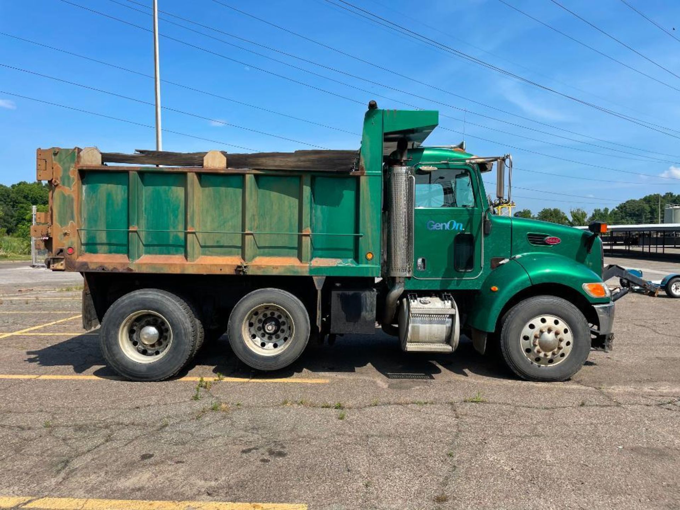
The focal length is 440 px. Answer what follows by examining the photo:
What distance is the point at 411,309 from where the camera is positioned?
5.38 meters

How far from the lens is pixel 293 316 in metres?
5.22

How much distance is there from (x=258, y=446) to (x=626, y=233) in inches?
2392

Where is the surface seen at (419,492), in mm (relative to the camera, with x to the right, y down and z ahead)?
(540, 1607, 3010)

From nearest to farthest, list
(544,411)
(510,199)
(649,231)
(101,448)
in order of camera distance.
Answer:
(101,448) → (544,411) → (510,199) → (649,231)

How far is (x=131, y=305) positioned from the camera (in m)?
5.28

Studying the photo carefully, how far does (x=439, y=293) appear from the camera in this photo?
575 centimetres

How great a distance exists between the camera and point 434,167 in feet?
18.4

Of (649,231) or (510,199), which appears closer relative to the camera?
(510,199)

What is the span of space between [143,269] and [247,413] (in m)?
2.19

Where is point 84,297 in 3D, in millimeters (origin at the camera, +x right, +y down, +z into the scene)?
(-3140, 525, 5473)

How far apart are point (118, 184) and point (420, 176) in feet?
12.0

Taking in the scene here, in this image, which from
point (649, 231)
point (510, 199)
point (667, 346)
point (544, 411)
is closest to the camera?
point (544, 411)

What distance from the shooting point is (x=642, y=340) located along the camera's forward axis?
7.70m

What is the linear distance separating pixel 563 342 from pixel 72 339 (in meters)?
7.43

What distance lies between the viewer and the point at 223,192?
208 inches

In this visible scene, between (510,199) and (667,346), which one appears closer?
(510,199)

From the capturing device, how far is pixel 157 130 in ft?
53.2

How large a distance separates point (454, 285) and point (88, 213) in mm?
4576

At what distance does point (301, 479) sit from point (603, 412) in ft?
10.3

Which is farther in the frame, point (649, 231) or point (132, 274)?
point (649, 231)

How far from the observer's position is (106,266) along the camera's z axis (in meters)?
5.27

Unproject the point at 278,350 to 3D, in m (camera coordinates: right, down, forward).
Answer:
(-0.74, 1.14, 5.31)
